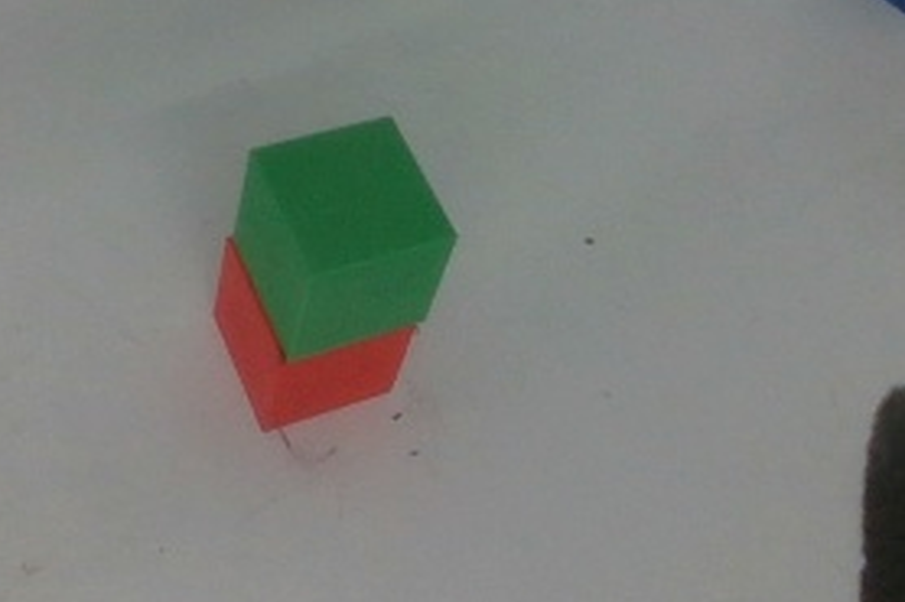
Reading the picture as a north-up map, is the green cube located at (x=346, y=232) further north than the red cube located at (x=304, y=388)? yes
Starting a slow downward pan at the top of the picture, which would a viewer see before the other: the green cube located at (x=346, y=232) or the red cube located at (x=304, y=388)? the green cube
